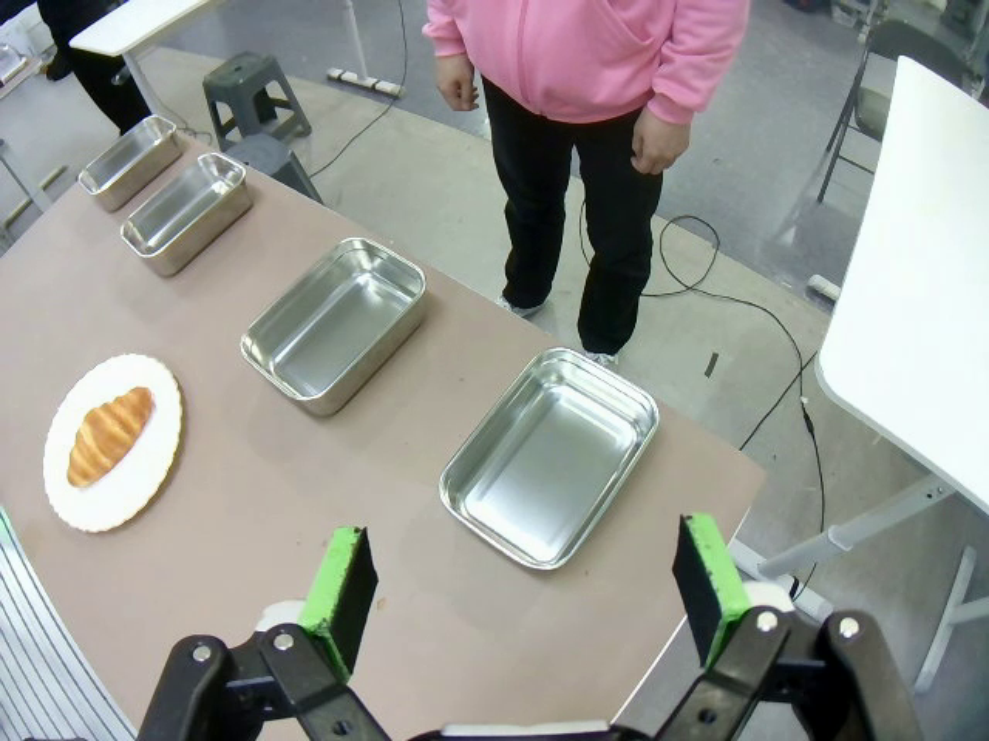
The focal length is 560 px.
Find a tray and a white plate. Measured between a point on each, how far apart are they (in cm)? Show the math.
Tray: pixel (541, 470), depth: about 51.5 cm
White plate: pixel (104, 505), depth: about 49.2 cm
Difference in the image plane: about 47.3 cm
Depth difference = 51.5 - 49.2 = 2.3 cm
Total distance = sqrt(difference in the image plane^2 + depth difference^2) = sqrt(47.3^2 + 2.3^2) = 47.4 cm
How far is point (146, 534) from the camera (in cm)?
49.0
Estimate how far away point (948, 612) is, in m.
1.09
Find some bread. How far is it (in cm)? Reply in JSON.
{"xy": [112, 428], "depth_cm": 51.9}
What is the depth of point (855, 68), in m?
2.53
